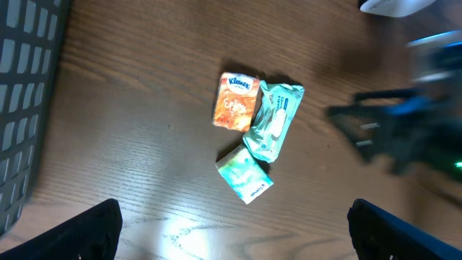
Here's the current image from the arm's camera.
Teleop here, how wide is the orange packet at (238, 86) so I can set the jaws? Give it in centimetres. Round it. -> about 5 cm
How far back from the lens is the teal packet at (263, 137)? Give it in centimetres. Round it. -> about 33 cm
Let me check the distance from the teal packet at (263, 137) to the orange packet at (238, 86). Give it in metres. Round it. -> about 0.08 m
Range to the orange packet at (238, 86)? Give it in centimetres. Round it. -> about 31 cm
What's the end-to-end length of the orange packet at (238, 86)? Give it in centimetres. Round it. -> about 7 cm
